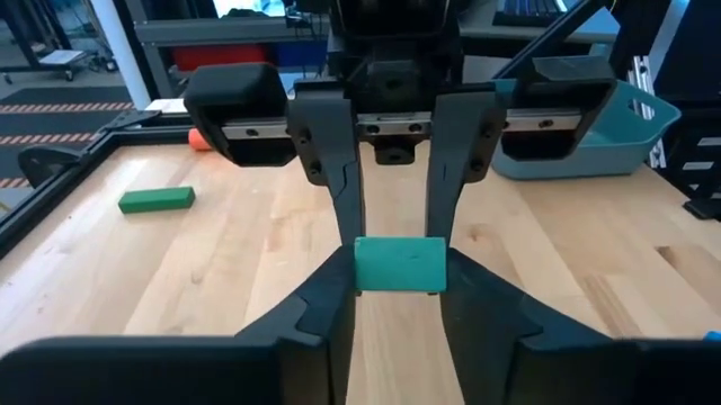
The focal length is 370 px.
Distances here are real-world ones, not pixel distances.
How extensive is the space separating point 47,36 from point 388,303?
485.7 centimetres

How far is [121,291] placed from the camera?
31.5 cm

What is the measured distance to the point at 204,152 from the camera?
0.51 meters

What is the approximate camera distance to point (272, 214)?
39.8cm

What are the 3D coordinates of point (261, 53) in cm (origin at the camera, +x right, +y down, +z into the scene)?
(-56.4, -85.1, 202.1)

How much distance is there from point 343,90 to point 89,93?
3.90 metres

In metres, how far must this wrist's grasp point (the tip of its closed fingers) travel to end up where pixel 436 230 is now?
0.04

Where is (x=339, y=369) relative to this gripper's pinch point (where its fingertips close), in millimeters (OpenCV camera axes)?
(-15, 15, -34)

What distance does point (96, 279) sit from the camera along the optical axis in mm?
327

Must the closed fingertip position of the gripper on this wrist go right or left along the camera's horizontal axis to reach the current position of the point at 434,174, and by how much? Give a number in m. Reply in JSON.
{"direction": "right", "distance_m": 0.019}

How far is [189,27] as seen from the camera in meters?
1.92

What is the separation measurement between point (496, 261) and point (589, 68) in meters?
0.22

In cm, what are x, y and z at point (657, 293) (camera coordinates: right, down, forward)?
(24.7, 7.3, 30.3)

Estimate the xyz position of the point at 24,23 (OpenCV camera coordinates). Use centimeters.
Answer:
(-322.4, -174.4, 344.6)

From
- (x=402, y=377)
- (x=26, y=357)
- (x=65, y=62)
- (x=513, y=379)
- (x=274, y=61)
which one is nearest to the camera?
(x=26, y=357)

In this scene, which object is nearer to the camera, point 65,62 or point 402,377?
point 402,377

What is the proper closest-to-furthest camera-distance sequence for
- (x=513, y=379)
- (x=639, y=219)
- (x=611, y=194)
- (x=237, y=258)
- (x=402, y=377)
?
(x=513, y=379)
(x=402, y=377)
(x=237, y=258)
(x=639, y=219)
(x=611, y=194)

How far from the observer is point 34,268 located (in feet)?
1.11

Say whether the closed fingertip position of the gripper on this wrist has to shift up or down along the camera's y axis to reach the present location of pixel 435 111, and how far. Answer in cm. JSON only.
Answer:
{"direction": "up", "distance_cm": 5.8}

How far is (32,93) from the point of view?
3150mm

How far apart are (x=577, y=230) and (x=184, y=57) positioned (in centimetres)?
227.4

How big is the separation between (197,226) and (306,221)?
115mm

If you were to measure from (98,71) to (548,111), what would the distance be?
180.37 inches

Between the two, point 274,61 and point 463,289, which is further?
point 274,61

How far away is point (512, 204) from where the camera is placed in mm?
404

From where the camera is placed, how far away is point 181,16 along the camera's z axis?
2168 millimetres

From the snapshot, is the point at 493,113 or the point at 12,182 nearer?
the point at 493,113
